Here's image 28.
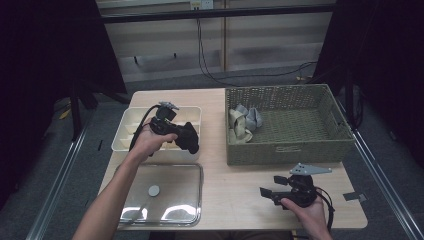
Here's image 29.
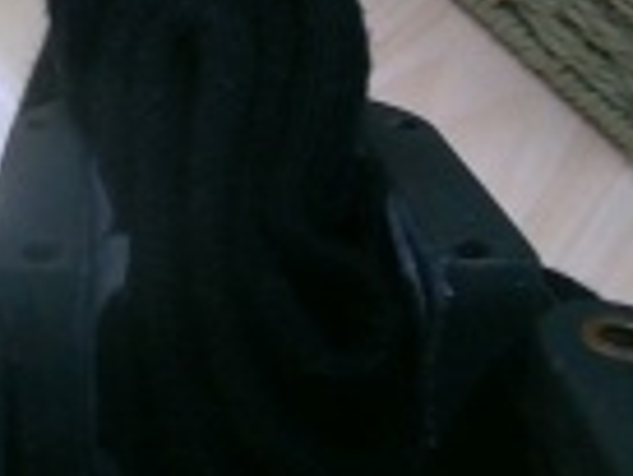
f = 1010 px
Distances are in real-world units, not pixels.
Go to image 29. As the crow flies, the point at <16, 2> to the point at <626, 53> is 0.133 metres.
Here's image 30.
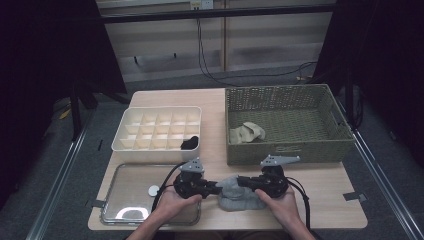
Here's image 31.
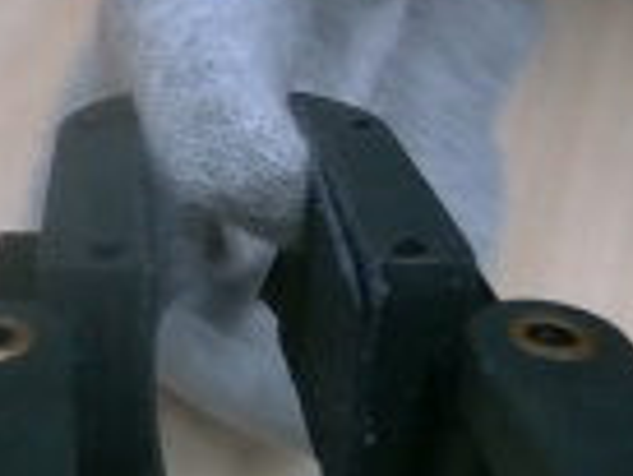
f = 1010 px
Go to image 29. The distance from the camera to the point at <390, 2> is 0.244 metres.
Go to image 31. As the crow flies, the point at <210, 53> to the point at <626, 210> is 0.134 metres.
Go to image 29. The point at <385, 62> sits 0.239 metres from the camera.
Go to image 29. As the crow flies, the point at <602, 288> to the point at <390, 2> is 0.081 metres.
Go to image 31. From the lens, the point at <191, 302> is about 0.109 metres away.
